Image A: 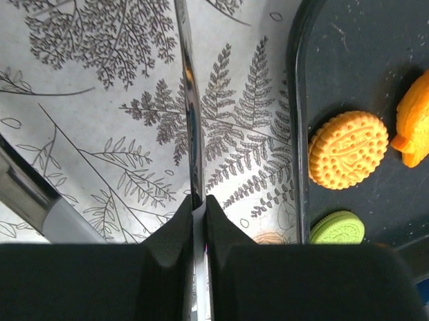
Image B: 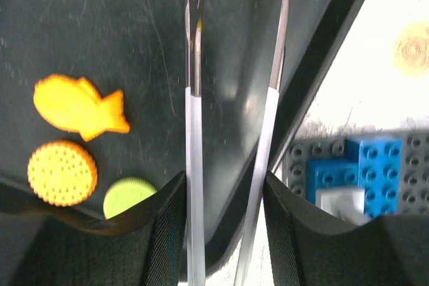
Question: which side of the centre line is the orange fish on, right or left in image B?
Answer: left

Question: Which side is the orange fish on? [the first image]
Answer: right

